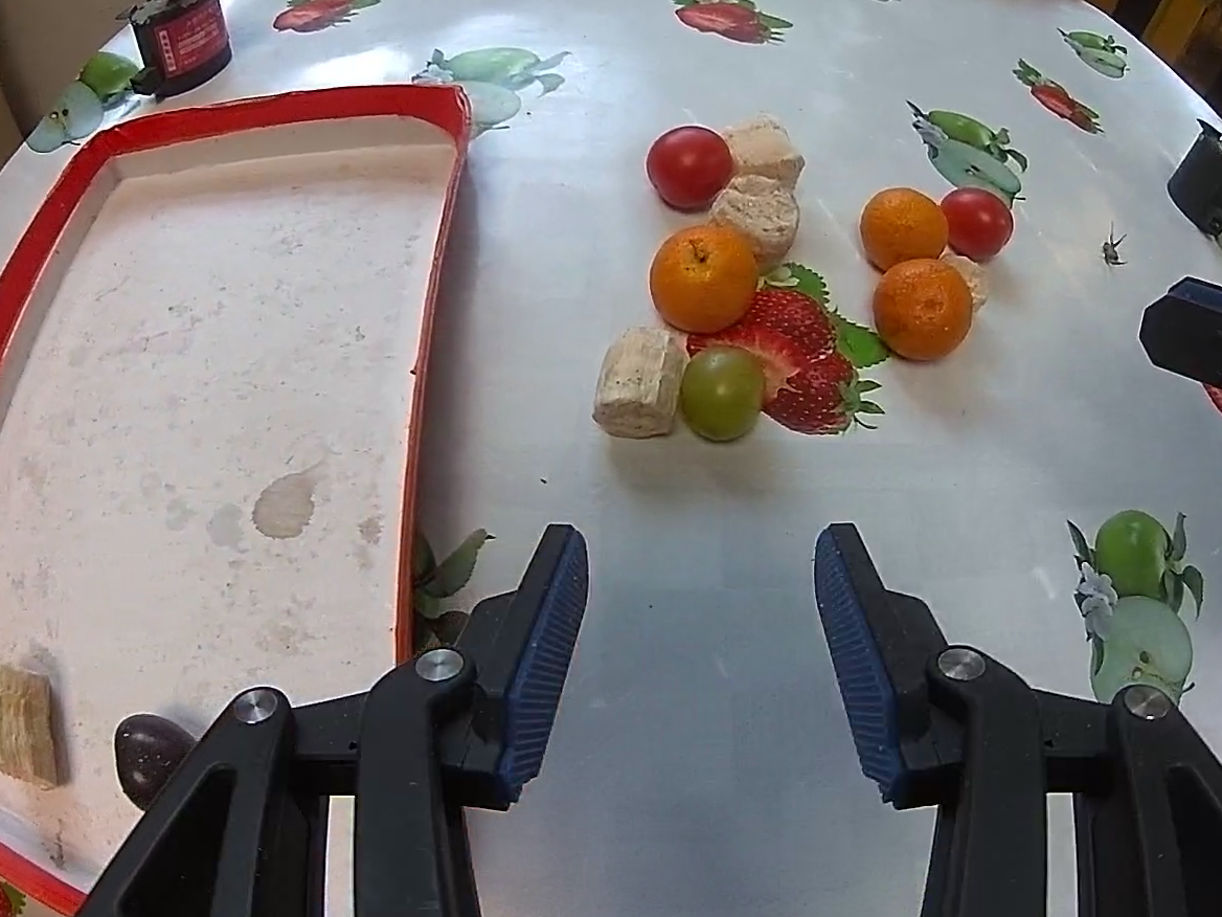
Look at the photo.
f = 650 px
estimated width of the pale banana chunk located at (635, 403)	2.3 centimeters
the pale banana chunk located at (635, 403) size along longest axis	3.3 centimeters
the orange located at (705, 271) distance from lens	19.9 centimeters
